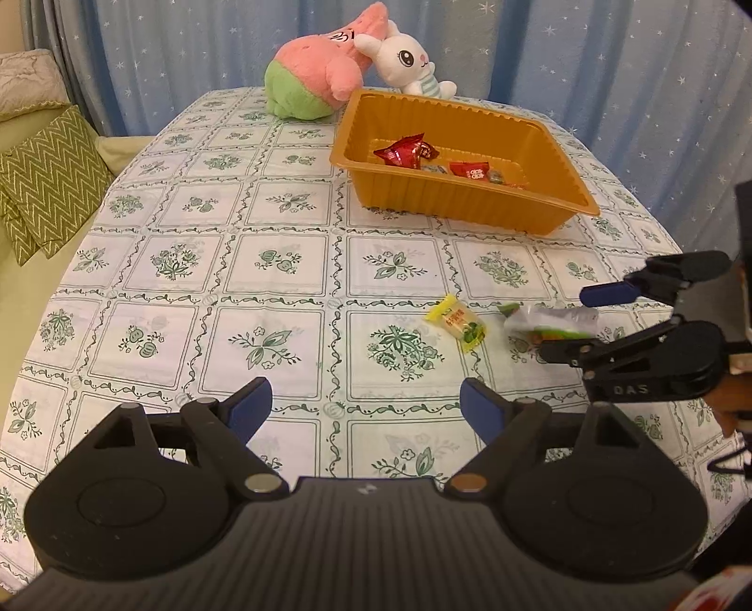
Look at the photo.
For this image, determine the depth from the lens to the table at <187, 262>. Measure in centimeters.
Approximately 28.2 cm.
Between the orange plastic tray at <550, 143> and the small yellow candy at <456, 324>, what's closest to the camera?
The small yellow candy is closest.
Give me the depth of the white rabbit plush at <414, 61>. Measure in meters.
Maybe 0.448 m.
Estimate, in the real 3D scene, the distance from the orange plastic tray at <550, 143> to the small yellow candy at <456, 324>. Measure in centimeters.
approx 30.3 cm
